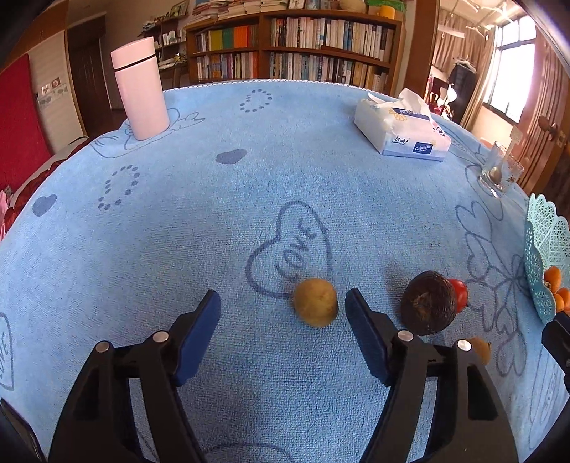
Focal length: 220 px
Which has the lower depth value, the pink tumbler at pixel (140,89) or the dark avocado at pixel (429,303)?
the dark avocado
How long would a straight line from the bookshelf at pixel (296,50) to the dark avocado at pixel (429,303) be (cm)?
140.2 centimeters
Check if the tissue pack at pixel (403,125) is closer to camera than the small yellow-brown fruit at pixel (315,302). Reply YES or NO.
NO
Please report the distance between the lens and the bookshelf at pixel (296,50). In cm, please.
94.6 centimeters
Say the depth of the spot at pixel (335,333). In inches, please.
4.6 inches
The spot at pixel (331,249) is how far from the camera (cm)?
15.5 centimeters
